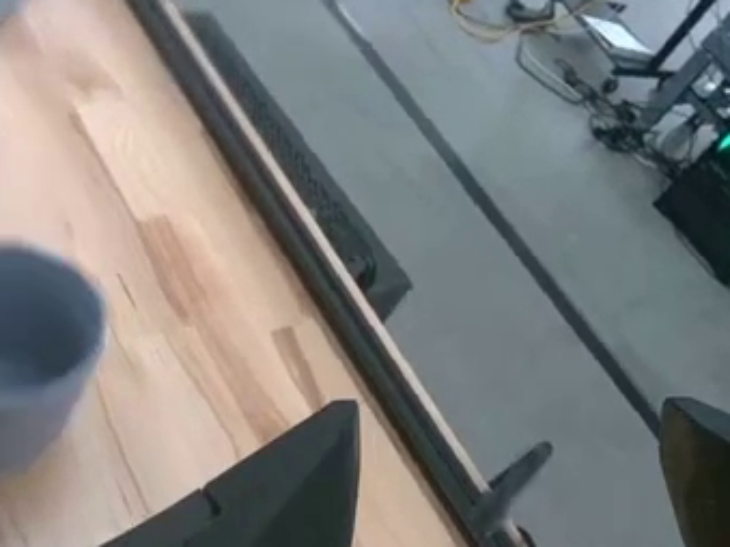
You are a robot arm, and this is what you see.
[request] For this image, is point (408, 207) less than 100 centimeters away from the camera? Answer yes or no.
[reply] no
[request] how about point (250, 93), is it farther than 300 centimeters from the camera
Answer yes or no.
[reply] no
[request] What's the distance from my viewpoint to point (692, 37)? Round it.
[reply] 307 centimeters
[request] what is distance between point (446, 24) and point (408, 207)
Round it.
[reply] 115 centimeters
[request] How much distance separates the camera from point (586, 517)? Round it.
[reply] 158 centimeters
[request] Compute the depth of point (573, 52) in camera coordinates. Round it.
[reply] 312 centimeters
